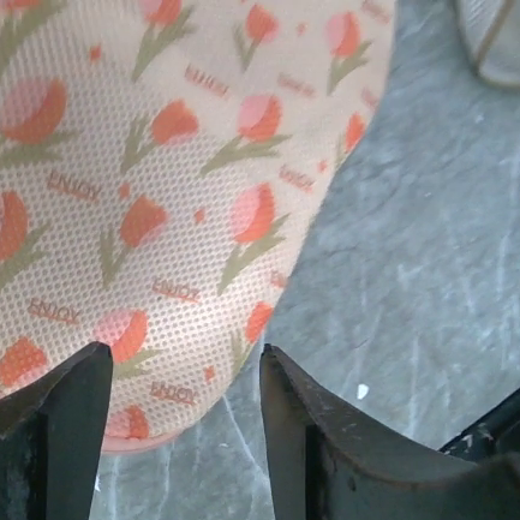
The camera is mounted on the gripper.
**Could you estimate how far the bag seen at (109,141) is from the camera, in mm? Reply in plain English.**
Around 217 mm.

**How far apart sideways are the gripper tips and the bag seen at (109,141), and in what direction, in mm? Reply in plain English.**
For the bag seen at (109,141): 35 mm left.

